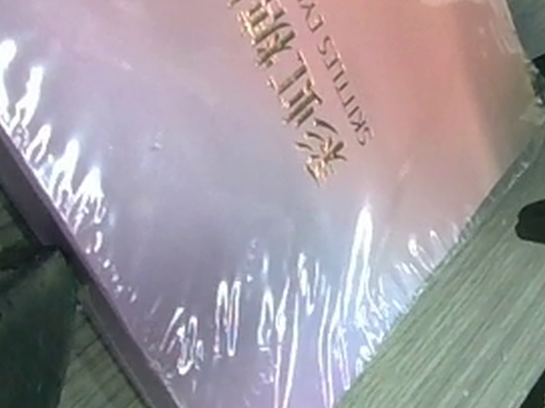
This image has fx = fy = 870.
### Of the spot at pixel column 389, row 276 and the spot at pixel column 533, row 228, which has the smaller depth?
The spot at pixel column 389, row 276.

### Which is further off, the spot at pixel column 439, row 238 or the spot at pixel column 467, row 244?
The spot at pixel column 467, row 244.

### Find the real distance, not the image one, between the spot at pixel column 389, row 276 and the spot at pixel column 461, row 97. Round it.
5 cm.

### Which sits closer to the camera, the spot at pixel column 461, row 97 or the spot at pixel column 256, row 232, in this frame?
The spot at pixel column 256, row 232.

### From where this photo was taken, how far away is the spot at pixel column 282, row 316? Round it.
18 cm.

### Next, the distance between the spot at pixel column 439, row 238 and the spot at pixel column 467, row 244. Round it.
4 cm.

